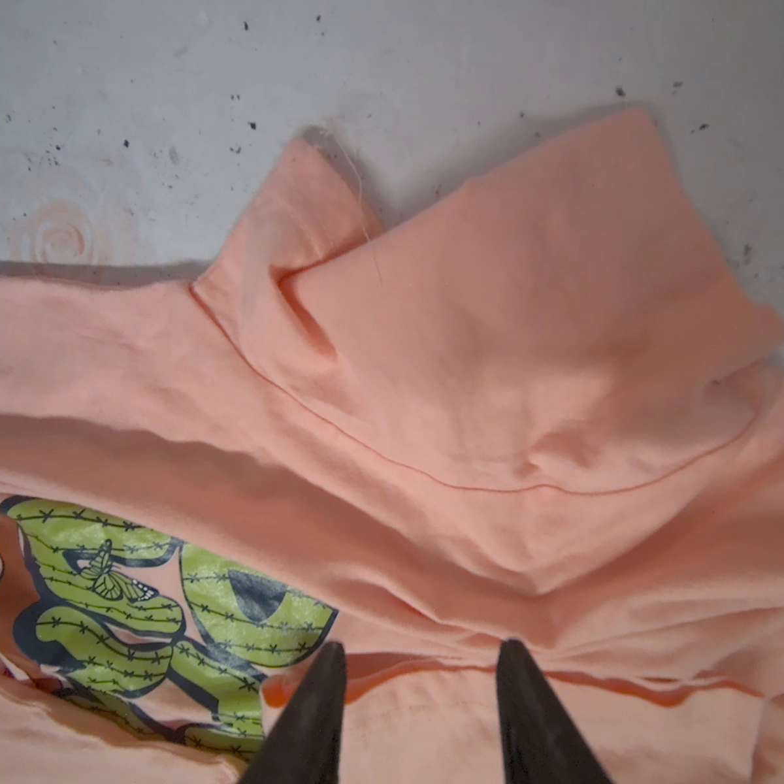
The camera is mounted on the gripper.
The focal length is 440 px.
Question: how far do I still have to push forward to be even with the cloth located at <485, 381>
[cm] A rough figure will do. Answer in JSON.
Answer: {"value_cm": 9}

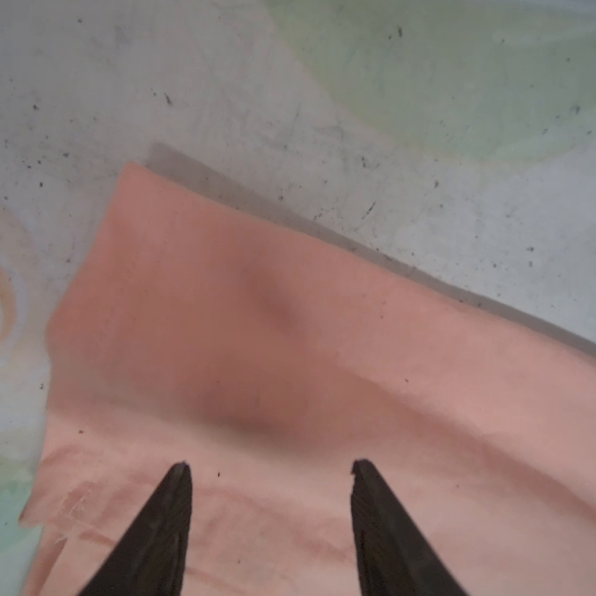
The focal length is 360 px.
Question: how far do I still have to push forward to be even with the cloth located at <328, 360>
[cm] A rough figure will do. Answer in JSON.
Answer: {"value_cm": 5}

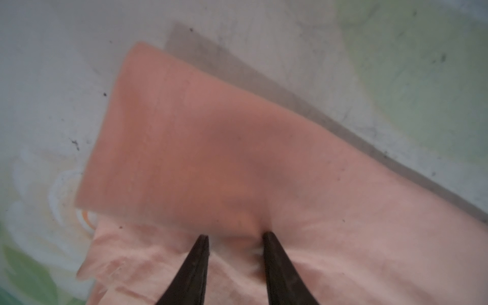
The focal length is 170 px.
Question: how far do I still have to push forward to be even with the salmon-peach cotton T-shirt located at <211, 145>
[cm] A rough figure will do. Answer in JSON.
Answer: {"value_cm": 1}

